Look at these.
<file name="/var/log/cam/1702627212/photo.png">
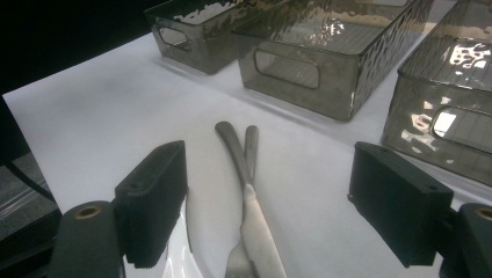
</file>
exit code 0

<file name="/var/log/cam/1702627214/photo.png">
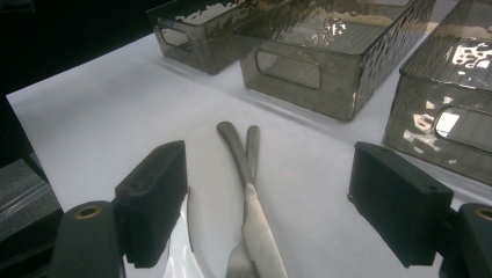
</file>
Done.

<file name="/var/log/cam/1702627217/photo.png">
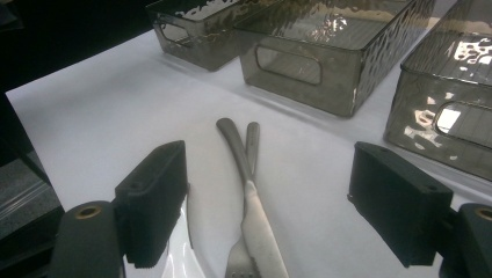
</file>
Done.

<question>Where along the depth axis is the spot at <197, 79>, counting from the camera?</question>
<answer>37.2 centimeters.</answer>
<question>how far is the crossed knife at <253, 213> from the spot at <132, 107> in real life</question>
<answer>24.6 centimeters.</answer>
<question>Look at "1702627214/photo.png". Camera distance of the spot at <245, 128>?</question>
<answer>28.5 centimeters.</answer>
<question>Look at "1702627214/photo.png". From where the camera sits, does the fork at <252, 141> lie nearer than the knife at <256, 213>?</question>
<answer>No.</answer>
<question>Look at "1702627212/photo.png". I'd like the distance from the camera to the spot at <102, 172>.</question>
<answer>26.7 centimeters.</answer>
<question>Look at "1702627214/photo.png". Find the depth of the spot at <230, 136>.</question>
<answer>27.1 centimeters.</answer>
